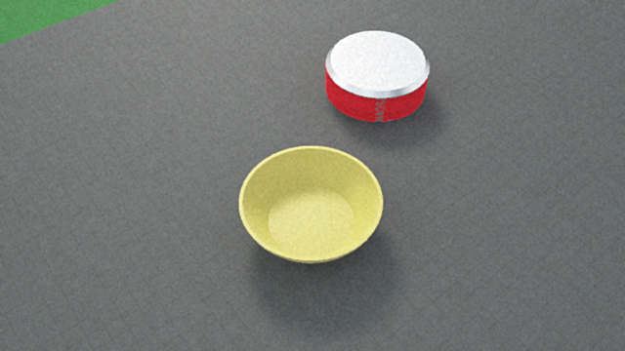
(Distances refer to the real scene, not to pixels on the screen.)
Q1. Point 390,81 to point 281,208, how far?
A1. 13.5 centimeters

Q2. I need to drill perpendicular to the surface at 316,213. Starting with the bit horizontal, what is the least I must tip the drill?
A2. 90 degrees

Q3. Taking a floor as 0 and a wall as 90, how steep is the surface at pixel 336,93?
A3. 90 degrees

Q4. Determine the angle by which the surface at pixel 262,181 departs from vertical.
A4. 31 degrees

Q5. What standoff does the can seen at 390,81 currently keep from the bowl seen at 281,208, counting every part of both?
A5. 6.2 centimeters

